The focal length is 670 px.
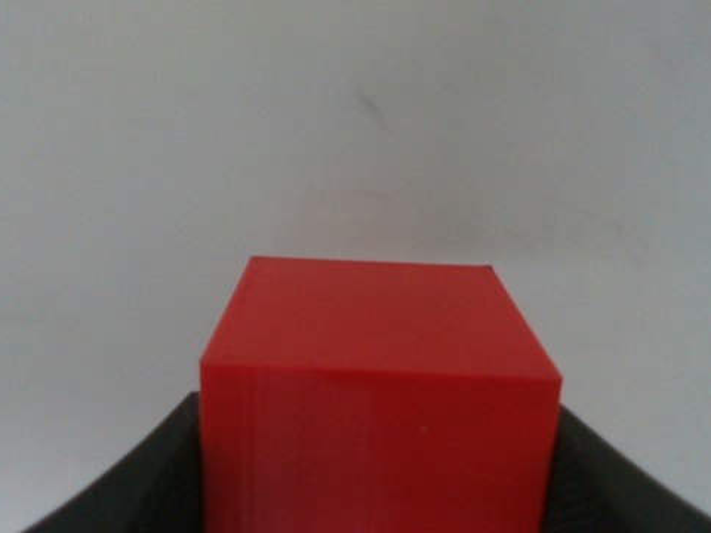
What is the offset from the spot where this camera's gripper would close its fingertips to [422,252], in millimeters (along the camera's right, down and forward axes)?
(16, -35, 64)

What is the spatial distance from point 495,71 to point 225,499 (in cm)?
12.2

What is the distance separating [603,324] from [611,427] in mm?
33

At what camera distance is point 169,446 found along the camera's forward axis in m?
0.094

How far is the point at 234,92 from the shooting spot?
16.7cm

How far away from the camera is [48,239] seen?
17.4 centimetres

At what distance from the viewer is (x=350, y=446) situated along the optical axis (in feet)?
0.313

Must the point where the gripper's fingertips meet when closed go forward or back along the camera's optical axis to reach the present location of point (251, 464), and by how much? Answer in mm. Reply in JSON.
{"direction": "back", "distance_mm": 22}

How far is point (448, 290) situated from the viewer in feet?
0.422

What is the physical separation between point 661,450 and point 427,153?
0.117 metres

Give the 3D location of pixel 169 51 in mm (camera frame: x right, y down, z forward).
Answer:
(-46, -53, 164)

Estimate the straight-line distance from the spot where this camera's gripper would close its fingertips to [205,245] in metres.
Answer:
0.081

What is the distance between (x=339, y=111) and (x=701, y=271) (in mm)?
109

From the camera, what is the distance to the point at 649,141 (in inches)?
7.03

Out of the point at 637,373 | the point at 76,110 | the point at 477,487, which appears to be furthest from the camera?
the point at 637,373

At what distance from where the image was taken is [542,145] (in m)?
0.177

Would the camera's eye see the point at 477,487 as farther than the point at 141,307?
No

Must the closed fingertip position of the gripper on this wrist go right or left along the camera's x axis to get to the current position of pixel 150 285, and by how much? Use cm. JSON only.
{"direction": "left", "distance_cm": 5.7}

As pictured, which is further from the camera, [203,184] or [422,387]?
[203,184]

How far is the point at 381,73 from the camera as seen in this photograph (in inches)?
6.61

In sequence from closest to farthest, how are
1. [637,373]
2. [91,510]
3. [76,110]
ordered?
[91,510] < [76,110] < [637,373]

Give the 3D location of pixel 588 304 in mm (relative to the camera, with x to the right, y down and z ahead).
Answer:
(65, 11, 191)

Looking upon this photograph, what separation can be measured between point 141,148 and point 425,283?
8.5cm

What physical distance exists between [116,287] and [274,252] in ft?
0.144

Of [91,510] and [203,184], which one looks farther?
[203,184]

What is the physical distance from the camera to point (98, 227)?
0.572ft

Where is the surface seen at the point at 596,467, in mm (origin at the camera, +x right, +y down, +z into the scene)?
(32, 27, 92)
